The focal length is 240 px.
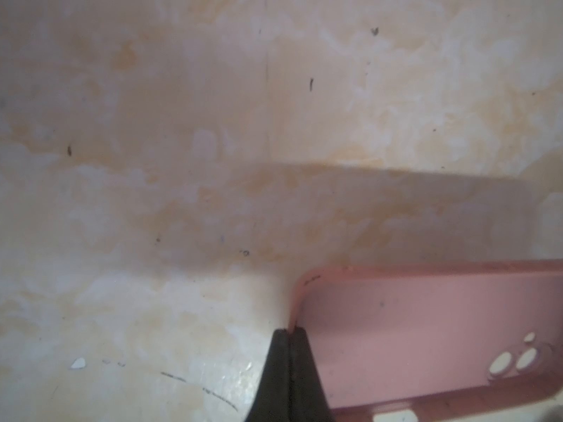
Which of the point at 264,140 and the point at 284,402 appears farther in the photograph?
the point at 264,140

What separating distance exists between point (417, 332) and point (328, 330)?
47 mm

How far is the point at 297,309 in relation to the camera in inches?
3.94

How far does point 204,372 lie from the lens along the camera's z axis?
13.2cm

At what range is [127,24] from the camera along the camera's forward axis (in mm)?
122

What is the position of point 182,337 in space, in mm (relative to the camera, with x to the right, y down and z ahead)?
(-53, 64, 130)

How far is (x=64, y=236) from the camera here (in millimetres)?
124

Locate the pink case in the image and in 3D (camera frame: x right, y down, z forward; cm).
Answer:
(459, 329), at (9.1, 5.7, 12.0)

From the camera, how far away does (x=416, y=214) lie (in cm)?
14.1

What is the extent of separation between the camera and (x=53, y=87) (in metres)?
0.121

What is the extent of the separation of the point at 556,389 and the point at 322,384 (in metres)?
0.141

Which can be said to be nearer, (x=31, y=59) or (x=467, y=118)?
(x=31, y=59)

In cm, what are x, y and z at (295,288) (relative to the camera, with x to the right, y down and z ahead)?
(0.8, 4.1, 13.5)

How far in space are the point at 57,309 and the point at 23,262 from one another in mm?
27

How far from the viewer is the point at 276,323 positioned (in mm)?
135

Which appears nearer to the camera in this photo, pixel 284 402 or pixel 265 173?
pixel 284 402

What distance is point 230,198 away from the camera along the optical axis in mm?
130

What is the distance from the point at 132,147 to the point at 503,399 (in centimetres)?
23.7
